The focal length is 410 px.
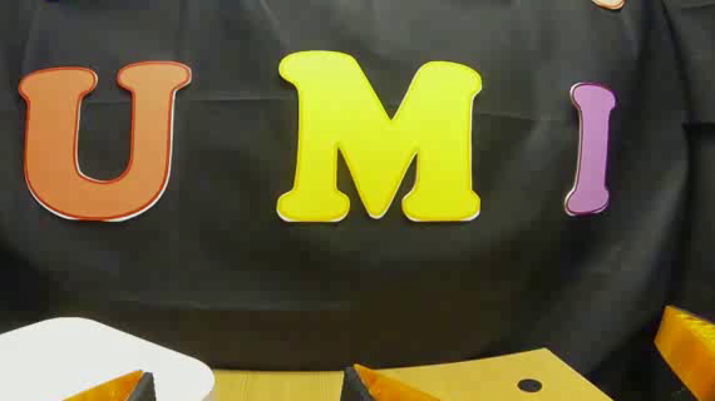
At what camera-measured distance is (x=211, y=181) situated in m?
0.570

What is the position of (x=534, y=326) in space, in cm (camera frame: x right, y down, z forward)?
(36.2, 26.9, 70.1)

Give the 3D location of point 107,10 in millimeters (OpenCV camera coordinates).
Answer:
(-426, -404, 545)

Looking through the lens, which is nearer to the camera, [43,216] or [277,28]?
[43,216]

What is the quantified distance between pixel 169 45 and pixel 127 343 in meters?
0.542

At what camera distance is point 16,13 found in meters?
0.491

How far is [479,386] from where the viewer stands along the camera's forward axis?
65.9cm

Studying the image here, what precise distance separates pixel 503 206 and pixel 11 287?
0.876 metres

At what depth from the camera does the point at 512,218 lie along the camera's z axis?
0.678 m

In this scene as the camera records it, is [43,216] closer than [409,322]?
Yes

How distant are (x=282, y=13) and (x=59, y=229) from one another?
565mm

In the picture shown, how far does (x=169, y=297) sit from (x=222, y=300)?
83 millimetres

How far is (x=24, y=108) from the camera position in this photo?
499mm

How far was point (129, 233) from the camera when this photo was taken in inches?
21.02

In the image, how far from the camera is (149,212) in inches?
21.42

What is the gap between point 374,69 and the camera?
25.64 inches

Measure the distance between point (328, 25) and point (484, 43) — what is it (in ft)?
1.021

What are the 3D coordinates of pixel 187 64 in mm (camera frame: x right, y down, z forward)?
(-265, -256, 575)

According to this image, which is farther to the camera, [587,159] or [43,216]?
[587,159]

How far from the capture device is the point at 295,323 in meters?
0.604

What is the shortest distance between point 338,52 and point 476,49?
0.276m
